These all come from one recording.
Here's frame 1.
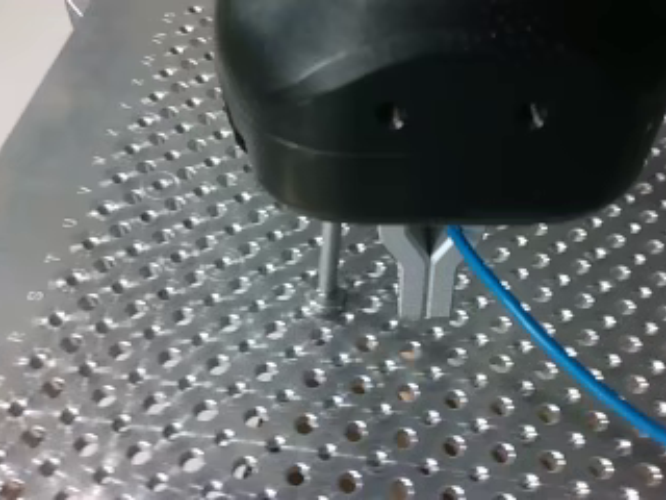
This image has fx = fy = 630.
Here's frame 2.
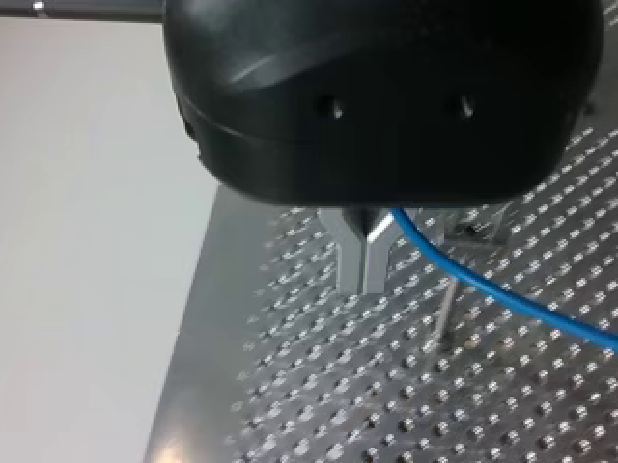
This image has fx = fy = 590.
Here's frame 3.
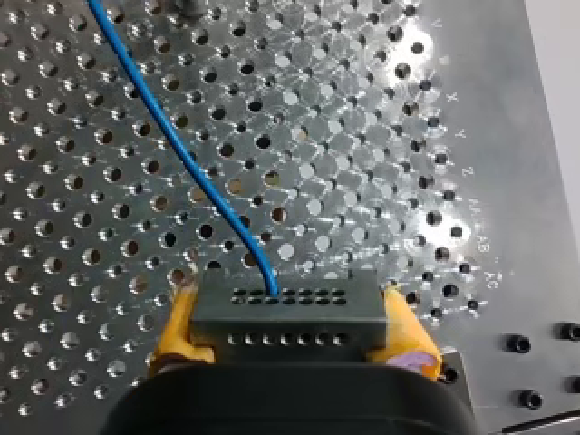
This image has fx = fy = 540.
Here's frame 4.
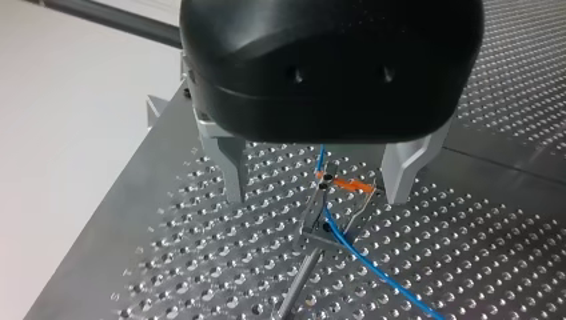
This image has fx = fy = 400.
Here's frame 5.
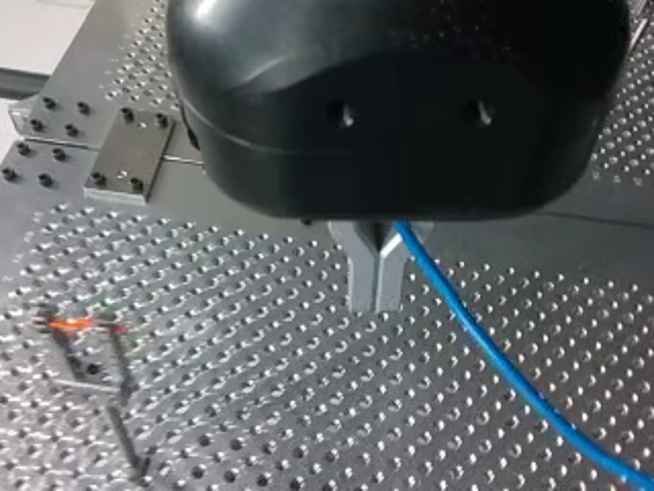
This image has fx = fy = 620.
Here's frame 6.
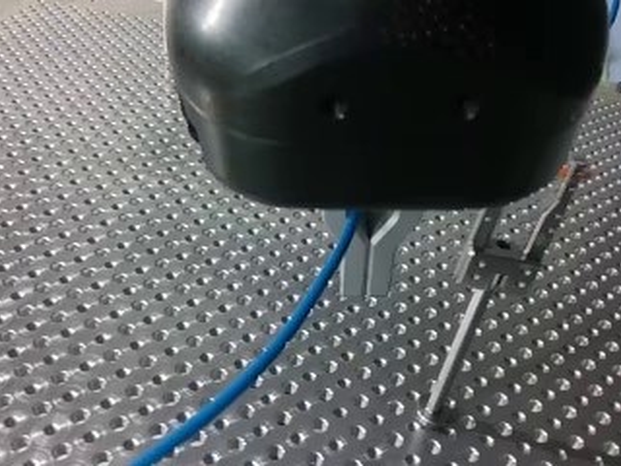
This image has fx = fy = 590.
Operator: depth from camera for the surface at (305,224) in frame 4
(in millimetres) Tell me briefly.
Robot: 218 millimetres, roughly.
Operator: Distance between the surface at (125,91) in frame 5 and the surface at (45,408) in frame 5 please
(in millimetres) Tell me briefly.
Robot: Around 314 millimetres, point to point.
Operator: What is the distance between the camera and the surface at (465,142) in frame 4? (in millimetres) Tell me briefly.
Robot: Around 506 millimetres.
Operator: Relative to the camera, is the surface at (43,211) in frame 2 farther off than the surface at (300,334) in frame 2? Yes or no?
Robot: yes
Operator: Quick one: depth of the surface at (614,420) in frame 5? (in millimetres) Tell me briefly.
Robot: It's roughly 426 millimetres from the lens.
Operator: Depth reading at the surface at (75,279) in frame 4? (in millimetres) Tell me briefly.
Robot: Around 302 millimetres.
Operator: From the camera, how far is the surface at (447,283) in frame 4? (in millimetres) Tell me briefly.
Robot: The surface at (447,283) in frame 4 sits about 366 millimetres away.
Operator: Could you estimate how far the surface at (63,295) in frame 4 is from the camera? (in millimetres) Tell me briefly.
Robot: 292 millimetres or so.
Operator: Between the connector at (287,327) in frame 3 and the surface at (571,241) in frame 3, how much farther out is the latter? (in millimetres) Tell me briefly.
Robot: Something like 187 millimetres.
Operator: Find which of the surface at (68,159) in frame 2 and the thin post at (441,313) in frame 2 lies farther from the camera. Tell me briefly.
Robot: I think the surface at (68,159) in frame 2.
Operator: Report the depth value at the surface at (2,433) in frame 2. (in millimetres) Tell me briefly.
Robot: I'd say 368 millimetres.
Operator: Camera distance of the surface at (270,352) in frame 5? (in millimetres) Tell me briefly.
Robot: It's 432 millimetres away.
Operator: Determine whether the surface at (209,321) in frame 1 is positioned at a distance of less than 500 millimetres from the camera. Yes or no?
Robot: yes
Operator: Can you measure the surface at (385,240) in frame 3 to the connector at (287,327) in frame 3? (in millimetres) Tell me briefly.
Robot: I get 189 millimetres.
